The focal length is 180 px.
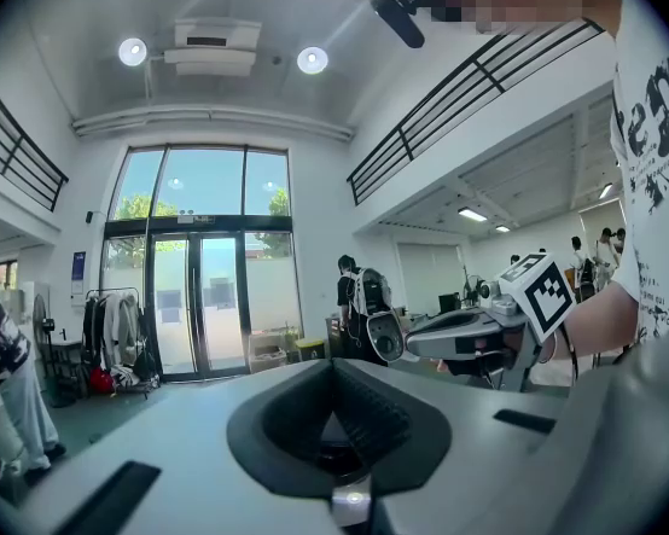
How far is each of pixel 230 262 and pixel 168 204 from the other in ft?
5.963

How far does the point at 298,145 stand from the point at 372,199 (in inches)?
90.96

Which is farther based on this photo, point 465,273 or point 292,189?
point 465,273

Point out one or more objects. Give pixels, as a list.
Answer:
- black mezzanine railing (476, 83)

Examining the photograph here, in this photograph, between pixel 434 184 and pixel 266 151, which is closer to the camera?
pixel 434 184

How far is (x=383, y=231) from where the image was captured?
14.911 feet

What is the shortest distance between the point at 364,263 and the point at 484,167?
9.761ft

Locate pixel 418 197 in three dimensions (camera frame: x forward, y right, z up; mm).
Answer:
(2814, 1402, 1176)

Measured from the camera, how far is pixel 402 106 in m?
2.699

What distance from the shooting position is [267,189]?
12.285ft

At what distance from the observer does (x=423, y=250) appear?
5.103 meters

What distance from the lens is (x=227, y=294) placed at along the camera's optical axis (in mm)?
3075

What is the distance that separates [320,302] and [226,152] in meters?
4.051

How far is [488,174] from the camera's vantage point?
7.846ft

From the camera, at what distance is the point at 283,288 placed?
11.541 feet

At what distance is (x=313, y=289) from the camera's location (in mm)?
3564

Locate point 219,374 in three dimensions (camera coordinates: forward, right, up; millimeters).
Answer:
(2708, -2101, -1962)
